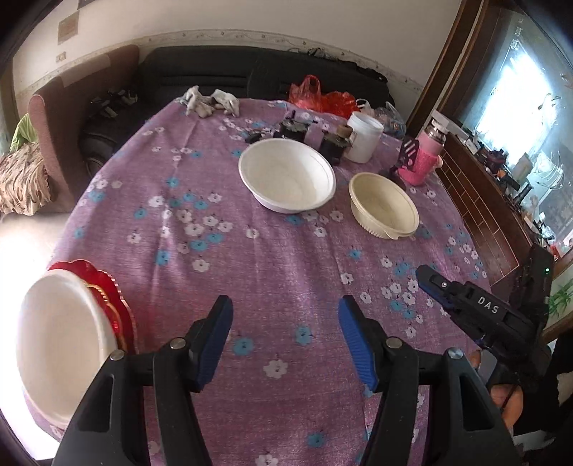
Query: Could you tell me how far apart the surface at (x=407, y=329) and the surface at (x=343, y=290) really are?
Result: The distance is about 12.1 centimetres.
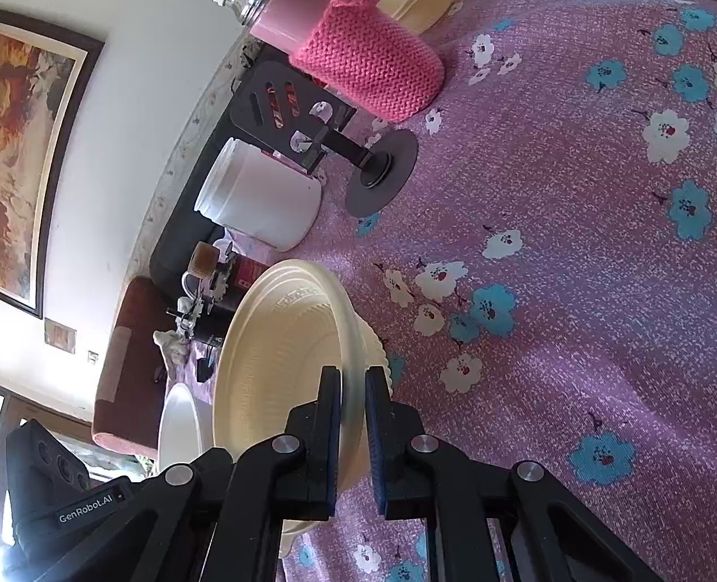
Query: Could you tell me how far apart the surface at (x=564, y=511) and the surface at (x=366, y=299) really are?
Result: The distance is about 17.7 centimetres.
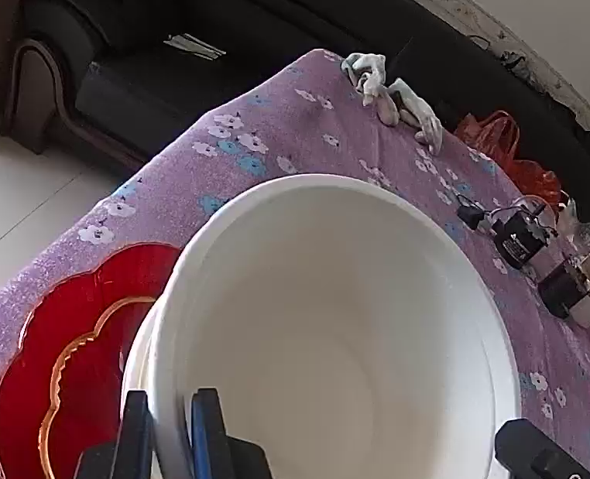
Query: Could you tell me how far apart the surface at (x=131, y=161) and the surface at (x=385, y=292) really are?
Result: The distance is about 117.2 centimetres.
